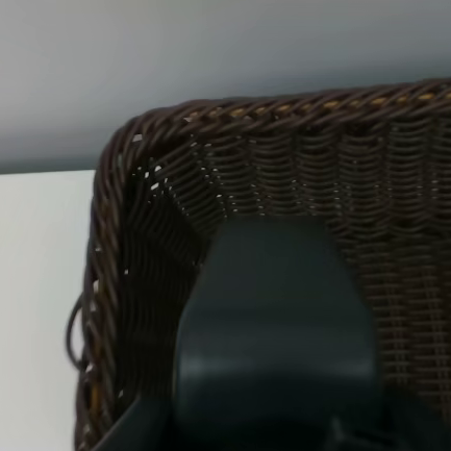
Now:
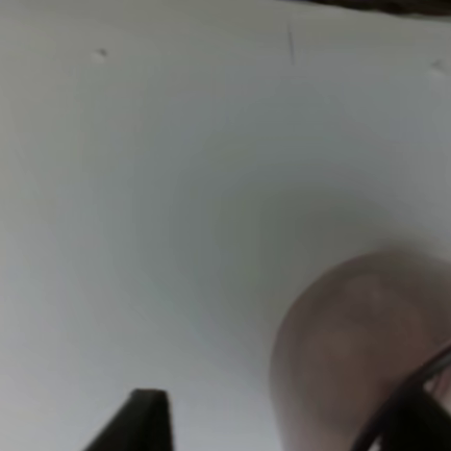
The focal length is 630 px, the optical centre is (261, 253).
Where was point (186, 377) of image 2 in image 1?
out of view
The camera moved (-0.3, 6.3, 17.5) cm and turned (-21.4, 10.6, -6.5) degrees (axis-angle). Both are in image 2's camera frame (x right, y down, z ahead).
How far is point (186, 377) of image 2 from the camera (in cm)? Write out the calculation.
Match in image 1: out of view, so can't triangulate
Depth ≈ 17.8 cm
